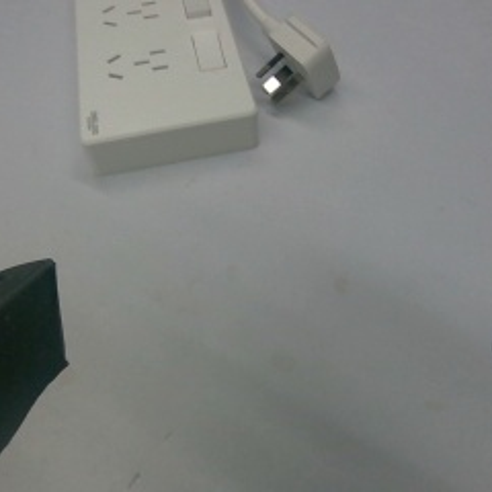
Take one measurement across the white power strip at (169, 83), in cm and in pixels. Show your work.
True span: about 8.3 cm
Endpoints: (81, 87), (245, 81)
Span in pixels = sqrt((245 - 81)^2 + (87 - 81)^2) = 164 px
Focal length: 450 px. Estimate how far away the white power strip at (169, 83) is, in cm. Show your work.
Depth = focal length * true span / span in pixels = 450 * 8.3 / 164 = 22.8 cm
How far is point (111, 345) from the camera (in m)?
0.185
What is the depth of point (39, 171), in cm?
23.2
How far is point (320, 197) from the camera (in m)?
0.216
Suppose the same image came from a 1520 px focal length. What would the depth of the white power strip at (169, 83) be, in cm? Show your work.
Depth = focal length * true span / span in pixels = 1520 * 8.3 / 164 = 76.9 cm
